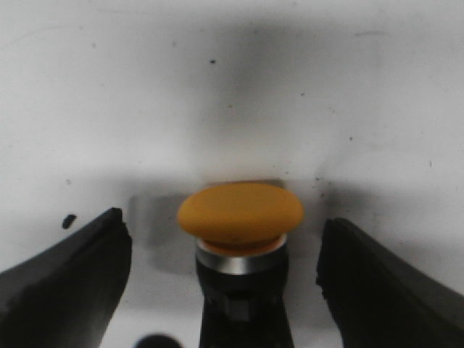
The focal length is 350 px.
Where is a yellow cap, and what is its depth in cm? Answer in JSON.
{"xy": [241, 213], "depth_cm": 9.6}
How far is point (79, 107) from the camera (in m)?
0.115
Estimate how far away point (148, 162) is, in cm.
11.9
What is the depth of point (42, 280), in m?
0.070
